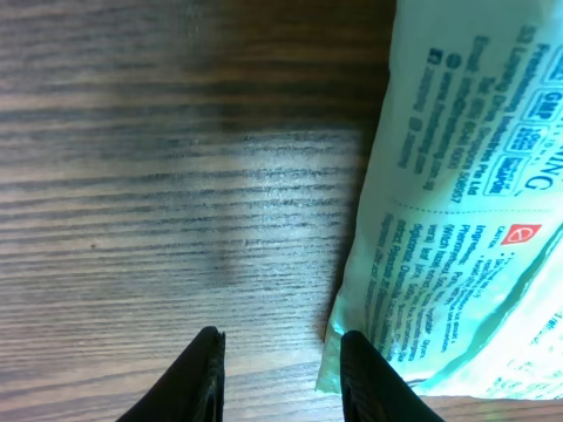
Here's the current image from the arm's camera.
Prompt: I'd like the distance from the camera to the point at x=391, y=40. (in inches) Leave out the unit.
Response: 3

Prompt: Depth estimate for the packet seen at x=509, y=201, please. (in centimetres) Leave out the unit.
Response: 8

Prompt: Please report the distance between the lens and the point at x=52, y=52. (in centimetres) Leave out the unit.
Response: 7

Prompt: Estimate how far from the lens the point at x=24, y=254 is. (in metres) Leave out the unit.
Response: 0.10

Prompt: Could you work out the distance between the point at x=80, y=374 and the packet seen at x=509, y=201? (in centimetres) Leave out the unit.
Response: 15

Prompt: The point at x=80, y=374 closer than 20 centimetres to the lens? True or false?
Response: true

